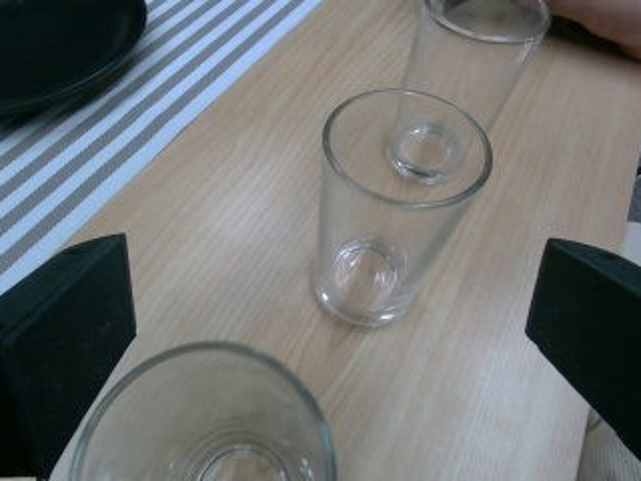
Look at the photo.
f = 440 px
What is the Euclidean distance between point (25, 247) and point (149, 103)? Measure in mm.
143 mm

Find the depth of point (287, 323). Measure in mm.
239 mm

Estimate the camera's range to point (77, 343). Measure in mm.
69 mm

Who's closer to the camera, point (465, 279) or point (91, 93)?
point (465, 279)

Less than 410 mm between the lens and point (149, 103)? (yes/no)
yes

